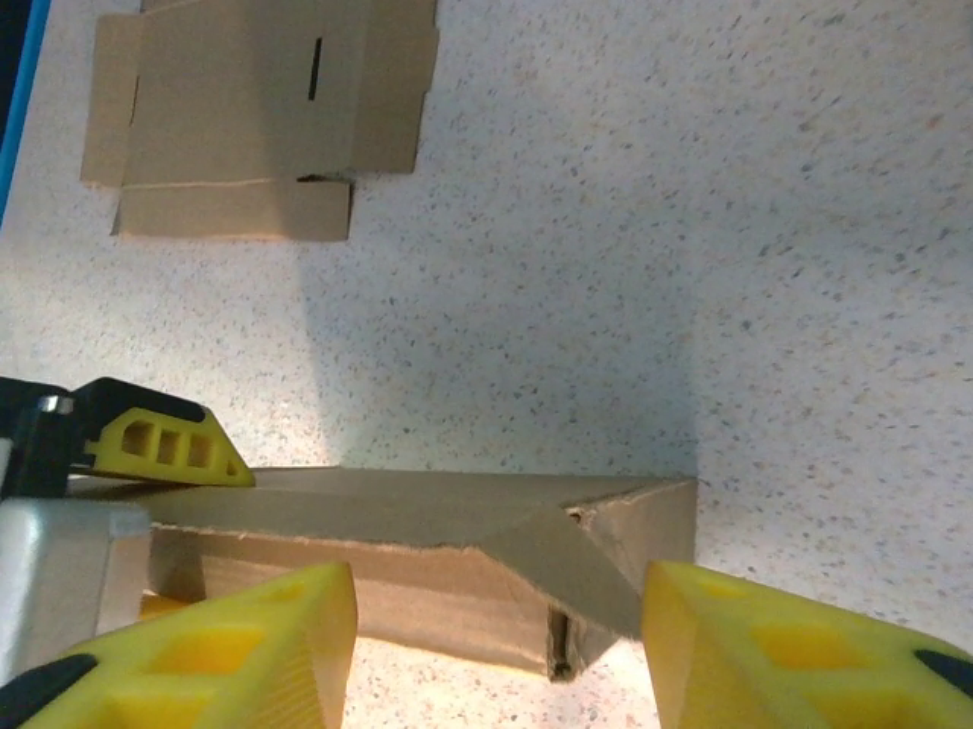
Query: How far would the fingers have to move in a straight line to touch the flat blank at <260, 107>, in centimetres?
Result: 39.7
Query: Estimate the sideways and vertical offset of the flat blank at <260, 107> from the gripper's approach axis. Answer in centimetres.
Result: left: 15.5 / up: 5.6
